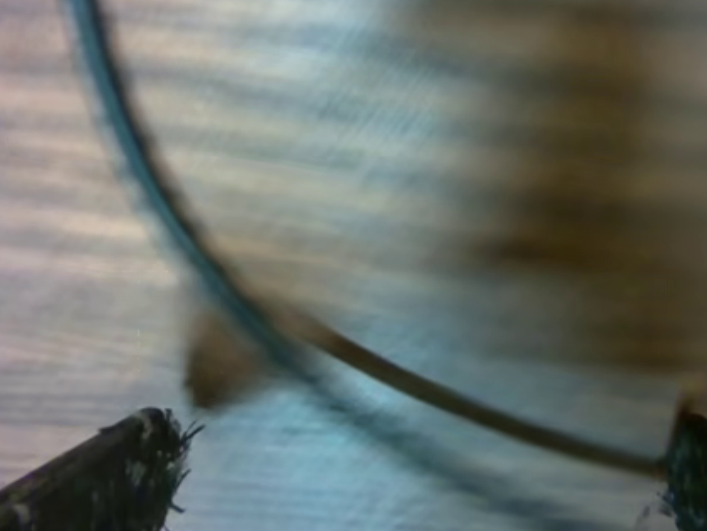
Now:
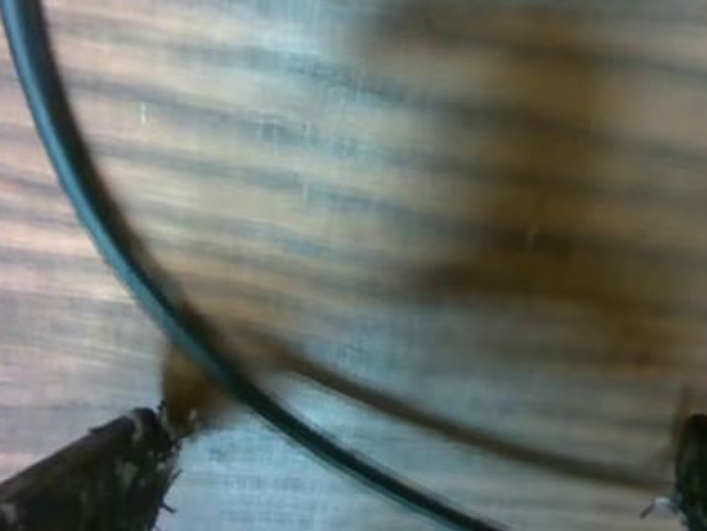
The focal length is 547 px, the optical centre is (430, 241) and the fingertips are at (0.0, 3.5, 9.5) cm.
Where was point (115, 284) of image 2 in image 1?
[176, 269]
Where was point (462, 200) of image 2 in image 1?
[512, 180]
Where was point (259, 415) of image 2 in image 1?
[308, 395]
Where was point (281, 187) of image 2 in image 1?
[335, 169]
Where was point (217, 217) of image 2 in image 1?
[274, 200]
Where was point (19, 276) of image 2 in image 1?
[93, 264]
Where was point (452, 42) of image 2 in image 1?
[505, 19]
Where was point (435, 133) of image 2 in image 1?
[486, 112]
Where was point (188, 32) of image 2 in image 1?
[244, 15]
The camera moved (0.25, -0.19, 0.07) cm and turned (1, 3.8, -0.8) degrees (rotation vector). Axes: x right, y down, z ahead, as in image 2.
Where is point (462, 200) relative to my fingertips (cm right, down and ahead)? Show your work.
Same point in image 1: (512, 180)
Lens distortion: small
With the camera's turn undone = (512, 180) rotated by (-1, -3.8, 0.8) degrees = (476, 191)
Disparity in x = 476 - 462 = 14 px
Pixels from centre = 476 - 430 = 46 px
Depth = (focal length * move right - pixels from centre * move ahead) / disparity = (547 * 0.25 - 46 * 0.07) / 14 = (136.75 - 3.22) / 14 = 133.53 / 14 = 9.5 cm
Right of the camera = (x - centre x) * depth / focal length = (462 - 430) * 9.5 / 547 = 0.6 cm
Down from the camera = (y - centre y) * depth / focal length = (200 - 241) * 9.5 / 547 = -0.7 cm
From the fingertips = (right, down, depth) - fingertips = (0.6, -0.7, 9.5) - (0.0, 3.5, 9.5) = (0.6, -4.2, 0.0) cm
Is that point where the fingertips would close? no
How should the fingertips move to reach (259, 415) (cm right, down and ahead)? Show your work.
Same point in image 1: (308, 395)
Lens distortion: small
With the camera's turn undone = (308, 395) rotated by (-1, -3.8, 0.8) degrees = (266, 406)
Disparity in y = 406 - 415 = -9 px, too small to triangulate
Depth by eye ~ 10.1 cm
Right of the camera = (x - centre x) * depth / focal length = (259 - 430) * 10.1 / 547 = -3.2 cm
Down from the camera = (y - centre y) * depth / focal length = (415 - 241) * 10.1 / 547 = 3.2 cm
From the fingertips = (right, down, depth) - fingertips = (-3.2, 3.2, 10.1) - (0.0, 3.5, 9.5) = (-3.2, -0.3, 0.6) cm
Is that point where the fingertips would close? maybe
